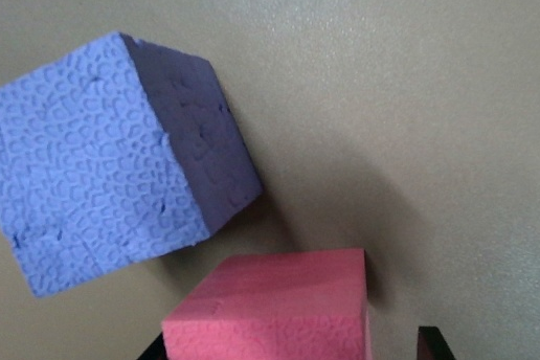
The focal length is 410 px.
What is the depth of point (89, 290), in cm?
18.6
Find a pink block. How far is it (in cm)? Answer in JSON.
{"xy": [267, 341], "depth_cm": 11.7}
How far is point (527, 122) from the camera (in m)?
0.153
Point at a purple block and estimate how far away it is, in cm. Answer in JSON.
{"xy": [122, 164], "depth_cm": 10.7}
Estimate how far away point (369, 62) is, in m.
0.155
